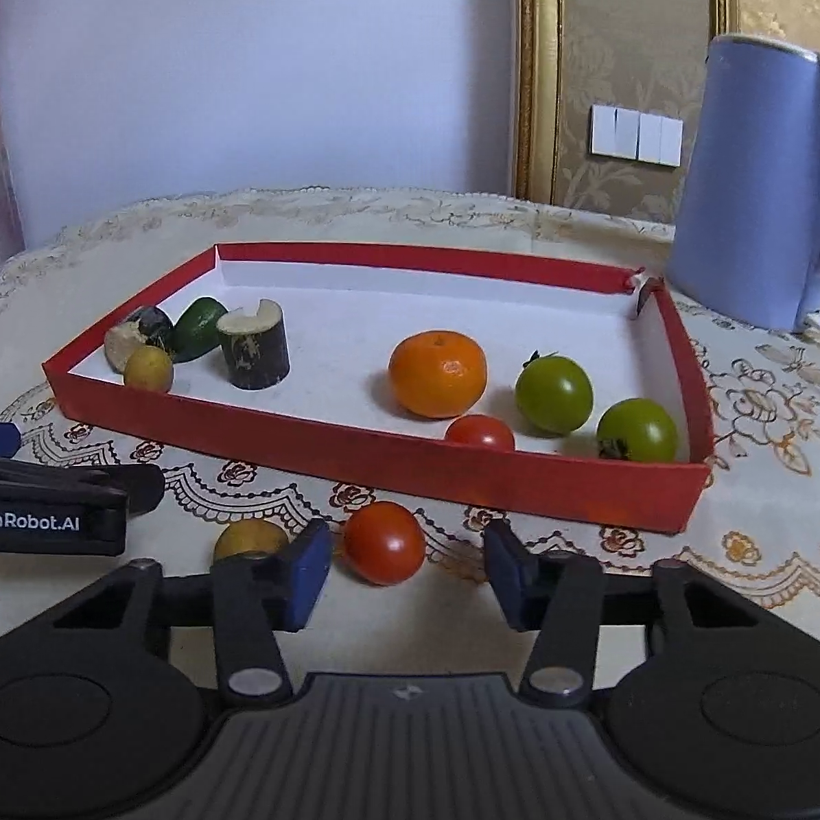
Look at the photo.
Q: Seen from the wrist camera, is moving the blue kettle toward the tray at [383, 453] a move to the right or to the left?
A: left
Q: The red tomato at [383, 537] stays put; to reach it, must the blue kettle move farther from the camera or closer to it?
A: closer
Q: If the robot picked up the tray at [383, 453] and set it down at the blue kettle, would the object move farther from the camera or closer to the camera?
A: farther
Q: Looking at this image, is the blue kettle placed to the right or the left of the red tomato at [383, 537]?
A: right
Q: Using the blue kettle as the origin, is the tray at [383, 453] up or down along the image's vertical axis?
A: down
